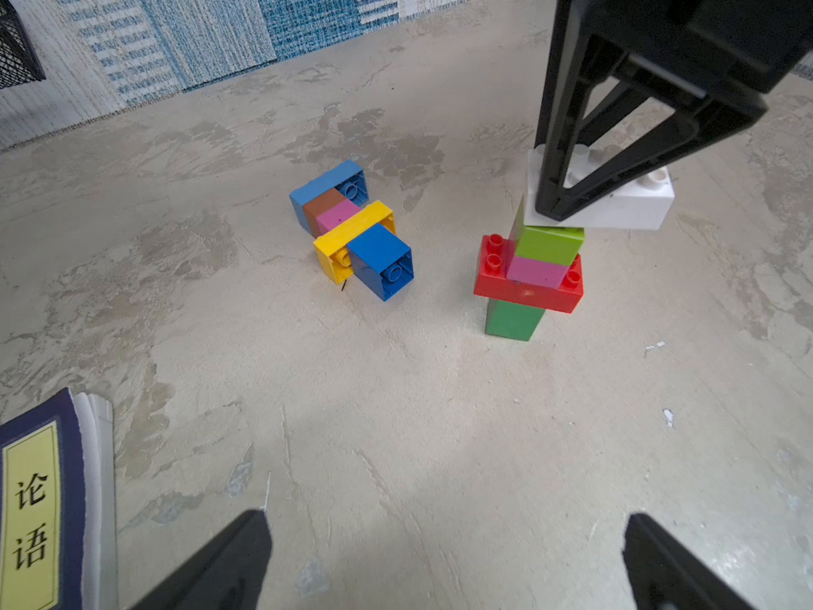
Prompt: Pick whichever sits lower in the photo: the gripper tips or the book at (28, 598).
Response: The book at (28, 598) is lower in the photo.

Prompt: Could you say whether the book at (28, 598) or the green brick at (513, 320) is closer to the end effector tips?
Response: In the comparison of the book at (28, 598) and the green brick at (513, 320), the gripper's nearest is the green brick.

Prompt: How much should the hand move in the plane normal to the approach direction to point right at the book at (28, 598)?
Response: The in-plane displacement from the gripper axis to the book at (28, 598) amounts to 19.5 cm left and 9.7 cm down.

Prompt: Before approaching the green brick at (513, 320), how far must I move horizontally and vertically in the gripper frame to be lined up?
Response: To center the green brick at (513, 320) on the tool axis, the gripper moves 4.1 cm right and 2.2 cm down.

